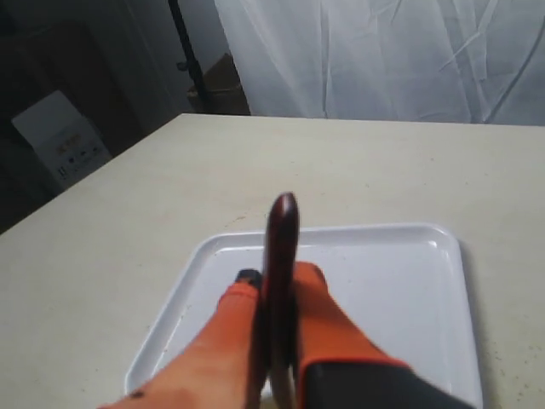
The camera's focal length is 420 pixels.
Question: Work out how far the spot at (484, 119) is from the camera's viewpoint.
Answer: Roughly 64.8 cm from the viewpoint.

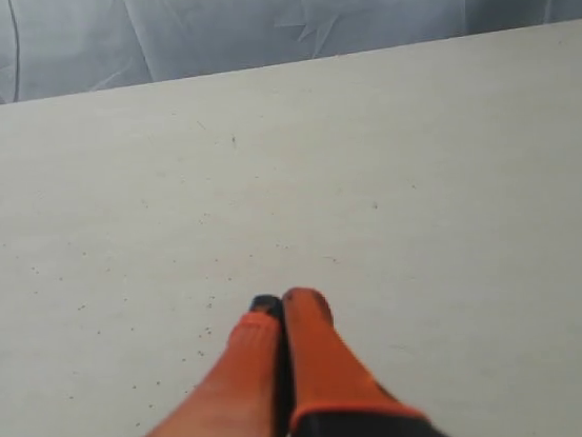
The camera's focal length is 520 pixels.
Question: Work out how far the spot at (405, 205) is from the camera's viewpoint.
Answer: Roughly 40.7 cm from the viewpoint.

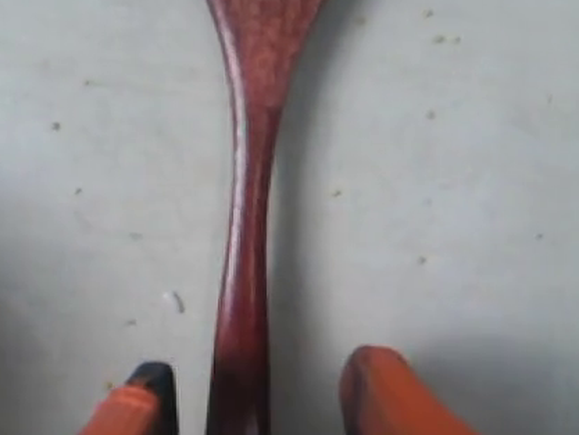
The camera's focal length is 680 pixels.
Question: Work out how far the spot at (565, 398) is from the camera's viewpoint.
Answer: Roughly 14.8 cm from the viewpoint.

